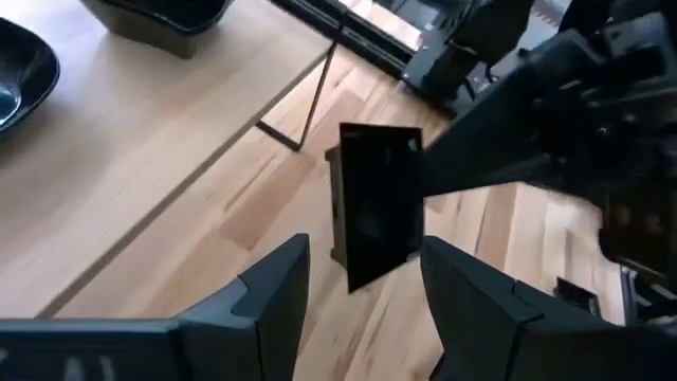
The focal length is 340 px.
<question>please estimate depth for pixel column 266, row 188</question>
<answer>38.6 cm.</answer>
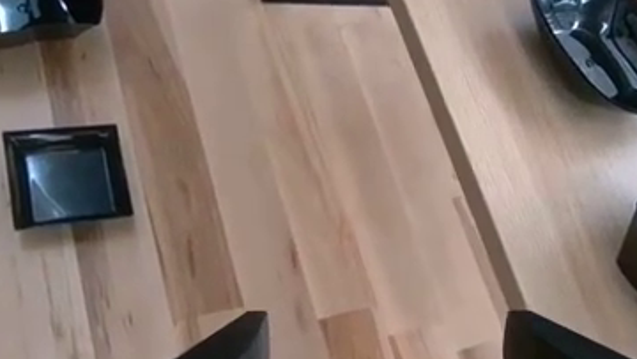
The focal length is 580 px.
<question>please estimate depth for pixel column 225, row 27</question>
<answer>44.7 cm.</answer>
